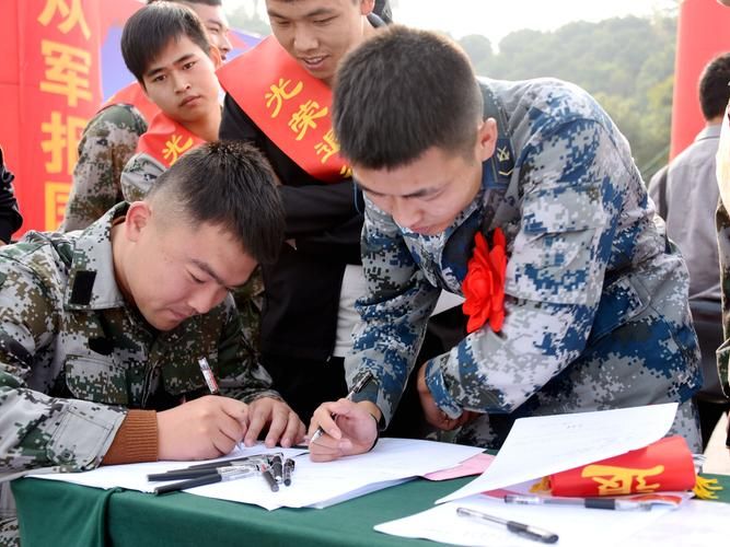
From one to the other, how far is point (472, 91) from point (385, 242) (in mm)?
381

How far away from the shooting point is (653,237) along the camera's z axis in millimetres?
1412

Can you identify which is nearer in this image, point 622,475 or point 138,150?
point 622,475

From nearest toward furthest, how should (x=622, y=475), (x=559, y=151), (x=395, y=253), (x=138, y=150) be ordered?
(x=622, y=475)
(x=559, y=151)
(x=395, y=253)
(x=138, y=150)

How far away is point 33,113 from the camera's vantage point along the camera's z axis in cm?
429

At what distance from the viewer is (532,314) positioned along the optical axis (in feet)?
4.08

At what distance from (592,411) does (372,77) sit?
0.58 m

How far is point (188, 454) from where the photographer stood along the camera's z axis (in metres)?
1.38

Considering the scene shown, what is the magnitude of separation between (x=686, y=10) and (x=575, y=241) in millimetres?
5427

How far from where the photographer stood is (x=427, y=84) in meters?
1.19

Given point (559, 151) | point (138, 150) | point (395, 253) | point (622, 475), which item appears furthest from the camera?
point (138, 150)

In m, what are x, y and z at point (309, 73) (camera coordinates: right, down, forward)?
(-0.13, -0.46, 2.03)

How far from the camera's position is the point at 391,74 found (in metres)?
1.20

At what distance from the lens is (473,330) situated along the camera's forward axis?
1.35 metres

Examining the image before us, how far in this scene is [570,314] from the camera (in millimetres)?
1245

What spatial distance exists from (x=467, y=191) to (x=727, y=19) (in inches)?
207

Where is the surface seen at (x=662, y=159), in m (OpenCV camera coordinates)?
(6.77, -2.60, 20.08)

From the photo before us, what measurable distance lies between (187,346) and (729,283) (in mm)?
1036

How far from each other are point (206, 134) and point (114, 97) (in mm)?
943

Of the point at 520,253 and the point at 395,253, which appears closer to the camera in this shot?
the point at 520,253

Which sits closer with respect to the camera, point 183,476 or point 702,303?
point 183,476

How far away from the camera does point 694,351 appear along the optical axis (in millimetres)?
1422

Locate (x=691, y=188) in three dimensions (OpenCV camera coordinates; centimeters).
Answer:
(114, -30, 309)
